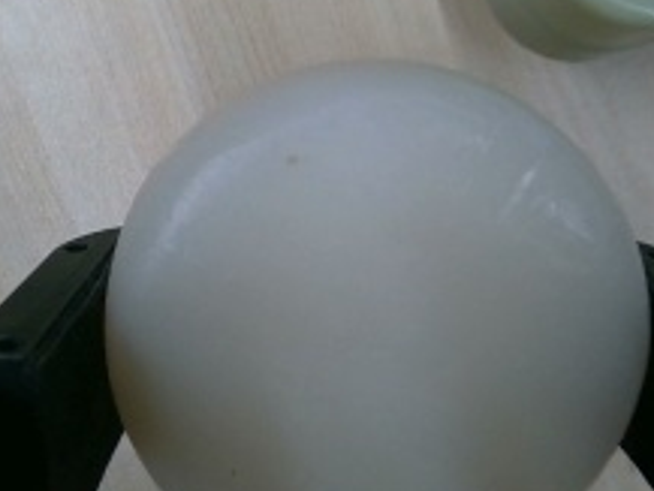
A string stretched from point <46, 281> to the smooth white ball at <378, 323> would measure 4.1 cm.
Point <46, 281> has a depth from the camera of 7.9 cm.
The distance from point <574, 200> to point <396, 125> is 2.1 cm.
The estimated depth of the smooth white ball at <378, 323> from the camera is 7.1 cm.
